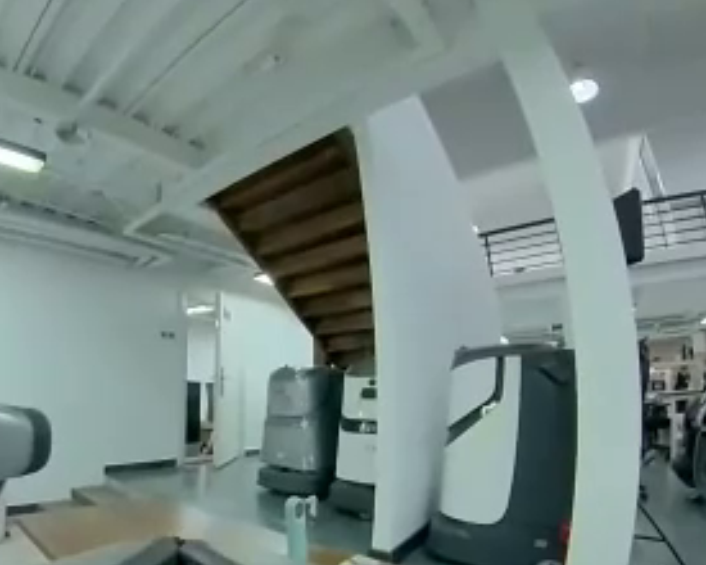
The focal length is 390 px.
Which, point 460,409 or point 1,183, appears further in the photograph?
point 1,183

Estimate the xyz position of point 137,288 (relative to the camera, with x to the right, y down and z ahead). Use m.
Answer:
(-2.175, 0.017, 3.585)

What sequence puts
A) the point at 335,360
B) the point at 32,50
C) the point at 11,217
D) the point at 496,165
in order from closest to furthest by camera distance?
the point at 32,50 < the point at 11,217 < the point at 335,360 < the point at 496,165

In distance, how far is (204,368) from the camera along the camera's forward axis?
4.411m

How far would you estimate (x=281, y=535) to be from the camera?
3.159ft

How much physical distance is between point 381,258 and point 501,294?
5552 millimetres

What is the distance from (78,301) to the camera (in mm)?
2940

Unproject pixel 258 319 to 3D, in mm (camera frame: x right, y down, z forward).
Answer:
(-1209, 474, 5010)

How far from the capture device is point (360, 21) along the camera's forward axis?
1885mm

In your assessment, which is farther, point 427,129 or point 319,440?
point 427,129

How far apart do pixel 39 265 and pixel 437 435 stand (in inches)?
134.01

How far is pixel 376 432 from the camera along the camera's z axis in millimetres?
2502

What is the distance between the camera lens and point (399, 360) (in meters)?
1.930

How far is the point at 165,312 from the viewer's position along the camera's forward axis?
3878mm

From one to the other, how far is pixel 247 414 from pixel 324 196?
2.991 m

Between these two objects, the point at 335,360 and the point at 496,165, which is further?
the point at 496,165

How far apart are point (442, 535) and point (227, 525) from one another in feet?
4.003

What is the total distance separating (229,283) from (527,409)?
12.799ft

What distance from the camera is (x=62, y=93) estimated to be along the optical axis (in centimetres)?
168.8

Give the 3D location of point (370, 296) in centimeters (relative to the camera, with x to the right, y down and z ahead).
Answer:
(15.5, 11.9, 350.5)

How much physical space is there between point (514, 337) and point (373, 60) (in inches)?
229.01

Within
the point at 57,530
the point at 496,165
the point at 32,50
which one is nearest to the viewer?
the point at 57,530

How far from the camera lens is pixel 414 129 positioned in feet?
10.290
